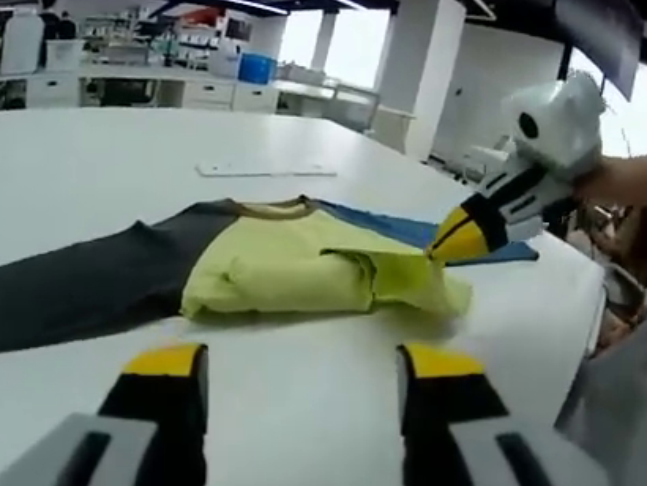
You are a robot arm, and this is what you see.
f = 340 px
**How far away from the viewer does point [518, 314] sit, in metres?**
0.375 m

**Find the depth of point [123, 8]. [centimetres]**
431.9 cm

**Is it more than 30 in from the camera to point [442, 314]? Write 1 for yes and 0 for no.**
0

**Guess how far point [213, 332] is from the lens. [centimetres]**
25.0 cm

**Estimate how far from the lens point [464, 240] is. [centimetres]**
25.4 cm

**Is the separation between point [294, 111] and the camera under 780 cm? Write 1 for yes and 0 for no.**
1

